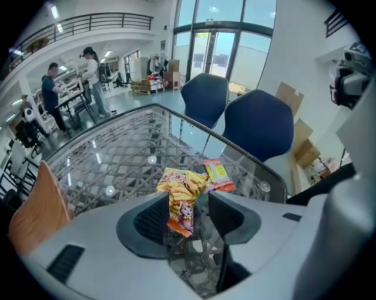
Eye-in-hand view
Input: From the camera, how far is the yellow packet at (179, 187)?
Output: The yellow packet at (179, 187) sits about 0.110m away.
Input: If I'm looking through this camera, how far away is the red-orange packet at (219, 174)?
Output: Depth: 0.174m.
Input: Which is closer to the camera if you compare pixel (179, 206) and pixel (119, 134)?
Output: Pixel (179, 206) is nearer.
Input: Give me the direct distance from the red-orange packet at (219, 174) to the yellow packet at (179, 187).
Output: Looks like 0.100m.
